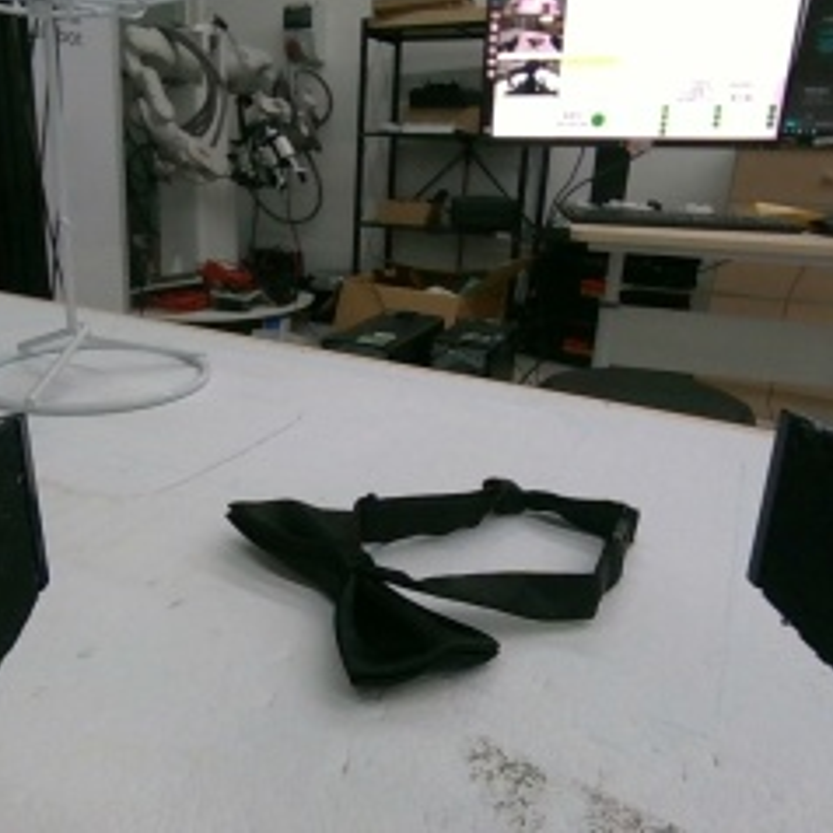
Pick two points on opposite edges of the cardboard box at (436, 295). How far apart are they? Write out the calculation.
Physical span ≈ 63.1 cm
Opposite edges: (339, 304), (510, 289)
Apparent span = √((510 - 339)² + (304 - 289)²) = 172 px
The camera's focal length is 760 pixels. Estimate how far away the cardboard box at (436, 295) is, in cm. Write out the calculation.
Depth = focal length · physical span / apparent span = 760 · 63.1 / 172 = 278.8 cm
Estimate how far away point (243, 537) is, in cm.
27.3
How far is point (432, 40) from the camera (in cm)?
310.4
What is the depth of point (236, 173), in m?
2.993
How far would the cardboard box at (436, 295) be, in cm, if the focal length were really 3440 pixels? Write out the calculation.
Depth = focal length · physical span / apparent span = 3440 · 63.1 / 172 = 1262.0 cm
